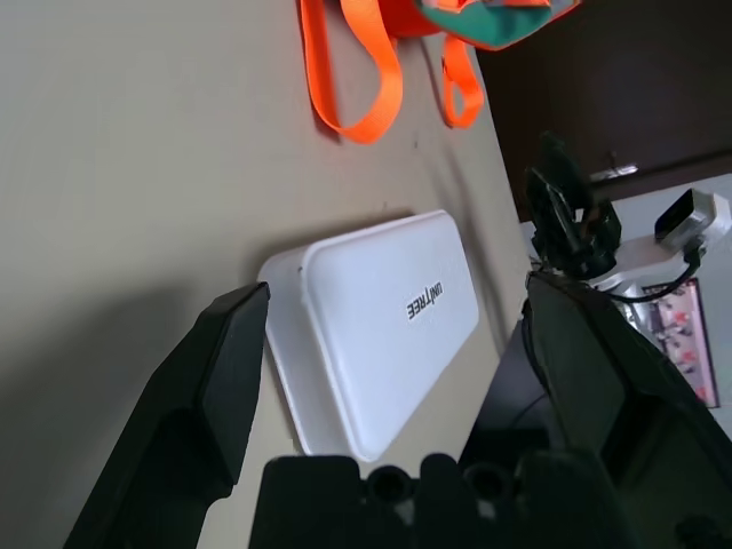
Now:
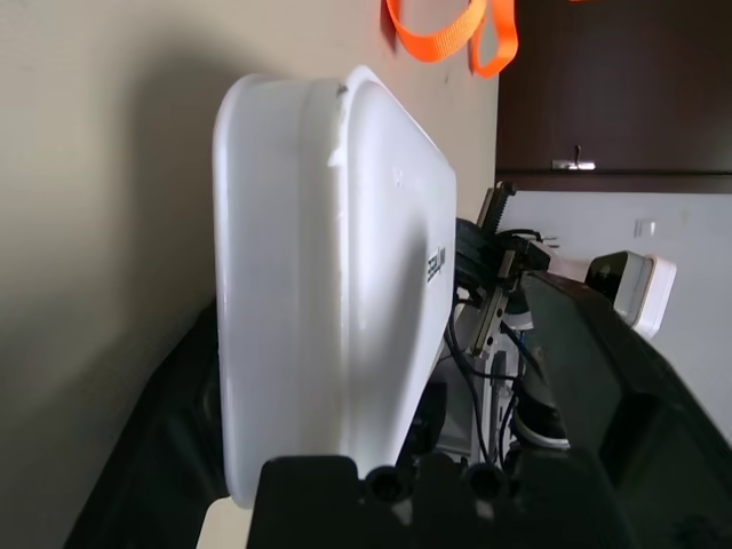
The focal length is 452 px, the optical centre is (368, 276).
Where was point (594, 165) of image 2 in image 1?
[635, 167]
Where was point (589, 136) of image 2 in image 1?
[621, 141]
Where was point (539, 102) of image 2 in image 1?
[559, 124]
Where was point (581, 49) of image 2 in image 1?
[585, 64]
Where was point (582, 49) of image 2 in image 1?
[586, 64]
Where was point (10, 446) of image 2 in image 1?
out of view
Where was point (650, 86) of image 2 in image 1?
[668, 76]
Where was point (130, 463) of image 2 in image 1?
on the gripper
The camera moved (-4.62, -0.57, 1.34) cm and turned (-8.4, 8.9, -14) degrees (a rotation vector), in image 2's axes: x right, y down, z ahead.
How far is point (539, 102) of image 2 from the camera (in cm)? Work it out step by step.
Same point in image 1: (559, 124)
Lens distortion: small
With the camera's turn undone = (559, 124) rotated by (8.4, -8.9, 14) degrees = (527, 101)
Parallax in x = 527 − 539 = -12 px
Pixels from centre = 527 − 368 = 159 px
Depth = (focal length × move right − pixels from centre × move ahead) ÷ parallax = (452 × (-4.62) − 159 × 1.34) ÷ (-12) = (-2088.24 − 213.06) ÷ (-12) = -2301.3 ÷ (-12) = 191.8 cm
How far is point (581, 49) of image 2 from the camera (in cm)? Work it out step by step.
Same point in image 1: (585, 64)
Lens distortion: small
With the camera's turn undone = (585, 64) rotated by (8.4, -8.9, 14) degrees = (568, 49)
Parallax in x = 568 − 581 = -13 px
Pixels from centre = 568 − 368 = 200 px
Depth = (focal length × move right − pixels from centre × move ahead) ÷ parallax = (452 × (-4.62) − 200 × 1.34) ÷ (-13) = (-2088.24 − 268) ÷ (-13) = -2356.24 ÷ (-13) = 181.2 cm
